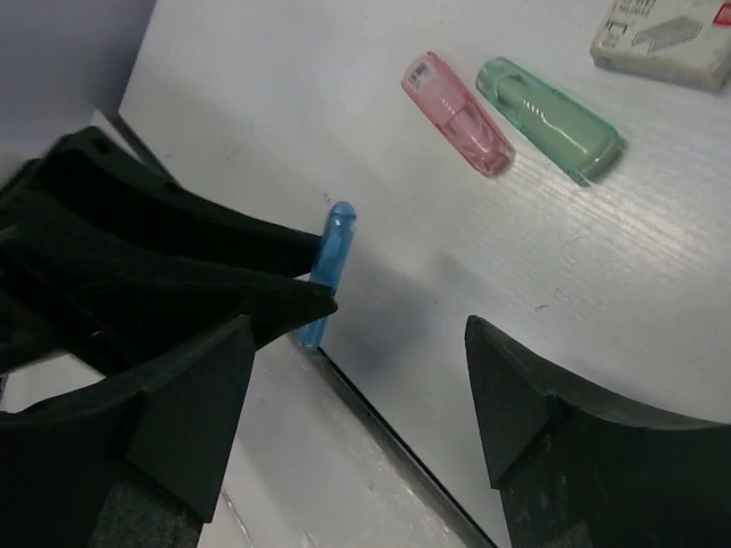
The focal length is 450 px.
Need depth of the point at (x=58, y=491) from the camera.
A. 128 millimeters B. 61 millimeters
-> B.
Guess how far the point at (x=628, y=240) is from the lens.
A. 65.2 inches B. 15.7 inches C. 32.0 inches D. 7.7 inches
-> D.
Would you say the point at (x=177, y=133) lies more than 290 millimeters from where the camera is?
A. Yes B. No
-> A.
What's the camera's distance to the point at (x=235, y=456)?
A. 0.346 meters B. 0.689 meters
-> A.
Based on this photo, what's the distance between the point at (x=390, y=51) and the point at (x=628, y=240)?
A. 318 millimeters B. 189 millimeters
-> B.
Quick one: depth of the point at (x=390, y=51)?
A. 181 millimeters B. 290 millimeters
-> B.
